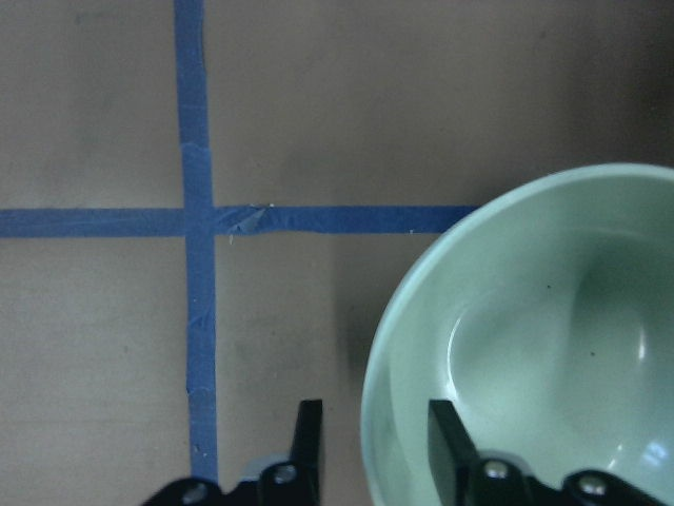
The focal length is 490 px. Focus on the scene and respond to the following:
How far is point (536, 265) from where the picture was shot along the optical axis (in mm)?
177

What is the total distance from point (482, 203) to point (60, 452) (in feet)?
0.595

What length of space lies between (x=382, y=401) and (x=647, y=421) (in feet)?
0.344

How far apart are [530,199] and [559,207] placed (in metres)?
0.019

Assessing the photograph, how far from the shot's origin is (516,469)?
113mm

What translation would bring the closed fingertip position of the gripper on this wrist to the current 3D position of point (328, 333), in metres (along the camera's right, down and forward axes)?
(-0.016, -0.028, 0.023)

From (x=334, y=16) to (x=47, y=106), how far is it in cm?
10.3

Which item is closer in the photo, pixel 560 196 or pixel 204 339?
pixel 560 196

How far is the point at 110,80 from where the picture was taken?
0.167 m

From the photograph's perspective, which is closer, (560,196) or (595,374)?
(560,196)

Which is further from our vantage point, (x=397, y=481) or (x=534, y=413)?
(x=534, y=413)

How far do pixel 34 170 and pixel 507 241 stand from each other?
0.164 meters

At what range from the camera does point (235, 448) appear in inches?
7.28

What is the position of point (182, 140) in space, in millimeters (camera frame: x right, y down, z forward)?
(-55, -39, 171)

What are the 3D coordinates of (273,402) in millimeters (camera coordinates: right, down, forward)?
(-25, 56, 184)

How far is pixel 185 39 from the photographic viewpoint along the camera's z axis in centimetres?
16.7

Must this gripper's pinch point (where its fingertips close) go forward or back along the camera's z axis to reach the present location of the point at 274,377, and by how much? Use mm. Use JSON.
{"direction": "forward", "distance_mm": 23}

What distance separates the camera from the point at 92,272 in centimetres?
17.4

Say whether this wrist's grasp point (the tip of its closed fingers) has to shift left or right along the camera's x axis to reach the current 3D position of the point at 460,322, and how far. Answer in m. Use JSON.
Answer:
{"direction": "right", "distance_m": 0.033}

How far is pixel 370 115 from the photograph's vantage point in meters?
0.175

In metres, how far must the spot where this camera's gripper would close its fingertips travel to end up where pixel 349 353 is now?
0.032

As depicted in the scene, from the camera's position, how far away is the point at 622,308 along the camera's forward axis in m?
0.178

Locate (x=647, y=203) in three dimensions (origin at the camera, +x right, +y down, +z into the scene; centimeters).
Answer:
(8.8, -1.4, 13.9)

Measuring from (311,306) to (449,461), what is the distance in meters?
0.074

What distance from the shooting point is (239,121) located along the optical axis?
0.563 ft
